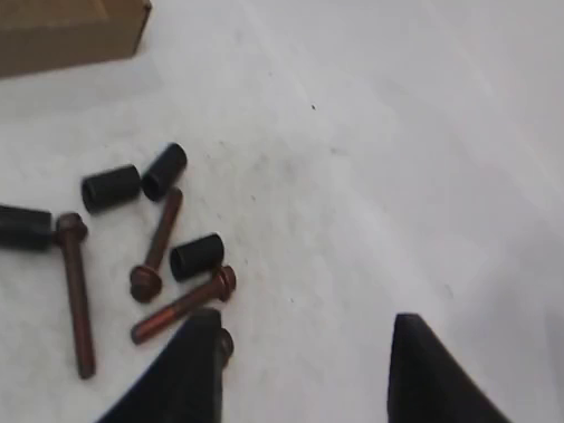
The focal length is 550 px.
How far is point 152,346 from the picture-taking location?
27.7cm

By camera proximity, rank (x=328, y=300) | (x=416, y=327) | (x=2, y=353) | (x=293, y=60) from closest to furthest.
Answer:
1. (x=416, y=327)
2. (x=2, y=353)
3. (x=328, y=300)
4. (x=293, y=60)

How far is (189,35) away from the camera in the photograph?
1.407 ft

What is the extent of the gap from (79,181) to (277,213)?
0.122 metres

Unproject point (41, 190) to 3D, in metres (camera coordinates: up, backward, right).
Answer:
(0.011, -0.298, -0.126)

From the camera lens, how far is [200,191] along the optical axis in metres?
0.345

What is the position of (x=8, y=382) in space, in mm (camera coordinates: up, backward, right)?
(-72, -242, -115)

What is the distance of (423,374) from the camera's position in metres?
0.090

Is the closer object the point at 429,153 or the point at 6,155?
the point at 6,155

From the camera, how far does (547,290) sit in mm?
463

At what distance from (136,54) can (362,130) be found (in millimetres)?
191

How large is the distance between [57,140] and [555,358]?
38.3 centimetres

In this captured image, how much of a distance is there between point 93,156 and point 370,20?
14.68 inches

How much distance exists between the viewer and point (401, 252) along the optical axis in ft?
1.308

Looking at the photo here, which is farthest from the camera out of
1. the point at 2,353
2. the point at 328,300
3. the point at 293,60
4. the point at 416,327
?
the point at 293,60

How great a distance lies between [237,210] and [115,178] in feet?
0.259

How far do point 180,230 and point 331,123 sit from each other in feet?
0.596

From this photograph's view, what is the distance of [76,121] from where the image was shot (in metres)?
0.332

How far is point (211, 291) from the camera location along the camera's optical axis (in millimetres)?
299

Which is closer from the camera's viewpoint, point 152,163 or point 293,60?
point 152,163

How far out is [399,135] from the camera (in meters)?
0.485

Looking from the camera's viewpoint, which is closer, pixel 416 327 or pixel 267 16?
pixel 416 327

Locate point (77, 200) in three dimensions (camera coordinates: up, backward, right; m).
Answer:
(0.006, -0.304, -0.110)
